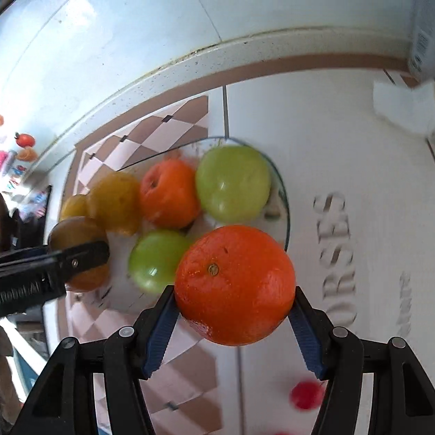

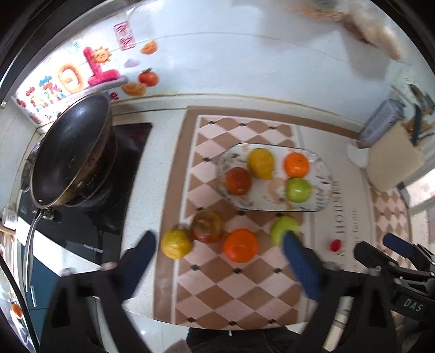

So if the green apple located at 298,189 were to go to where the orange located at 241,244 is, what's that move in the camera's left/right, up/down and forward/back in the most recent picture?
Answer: left by 0.118 metres, down by 0.092 metres and back by 0.032 metres
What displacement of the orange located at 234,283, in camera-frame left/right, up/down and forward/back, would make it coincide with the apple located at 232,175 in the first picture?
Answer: left by 0.001 metres, up by 0.058 metres and forward by 0.046 metres
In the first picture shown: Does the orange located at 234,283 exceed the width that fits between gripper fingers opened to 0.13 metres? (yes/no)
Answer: no
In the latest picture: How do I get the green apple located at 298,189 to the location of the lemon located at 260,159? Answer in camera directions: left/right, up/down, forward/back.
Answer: left by 0.075 metres, up by 0.057 metres and forward by 0.012 metres
